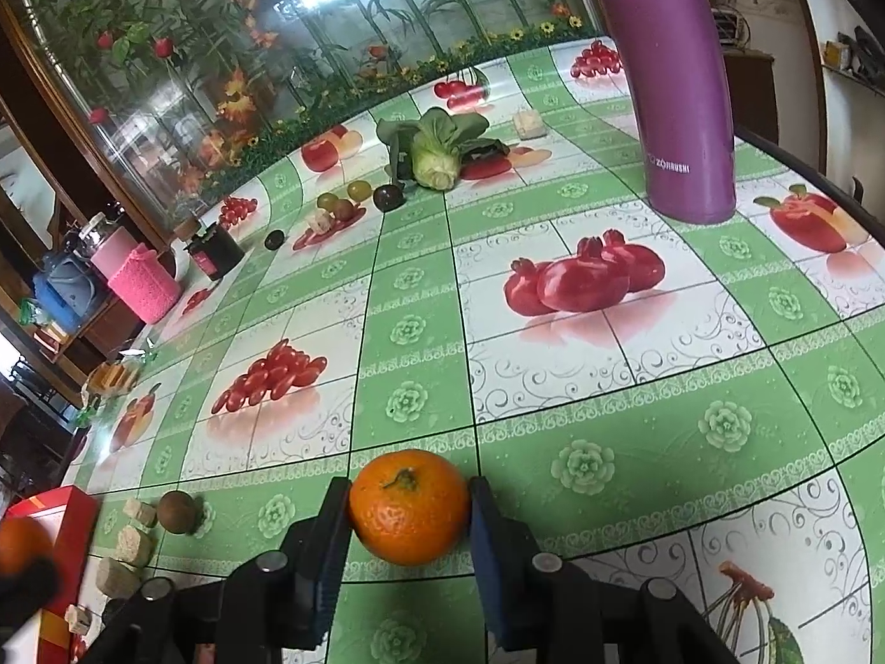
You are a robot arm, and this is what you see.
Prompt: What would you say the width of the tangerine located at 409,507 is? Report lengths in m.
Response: 0.033 meters

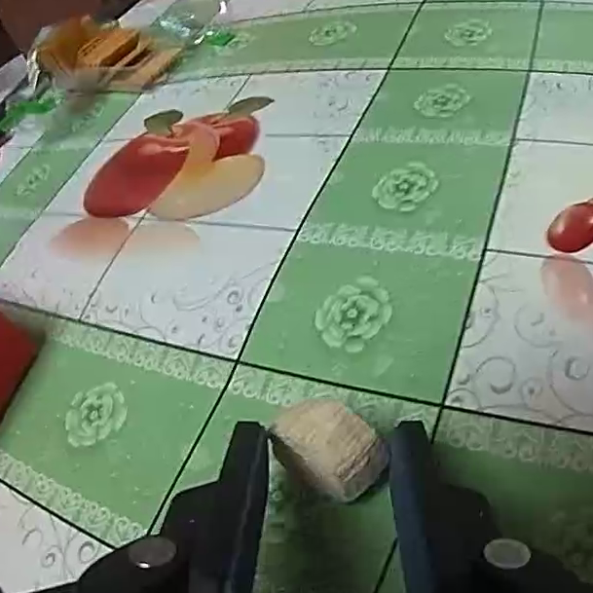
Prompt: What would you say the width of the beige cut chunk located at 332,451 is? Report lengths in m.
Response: 0.018 meters

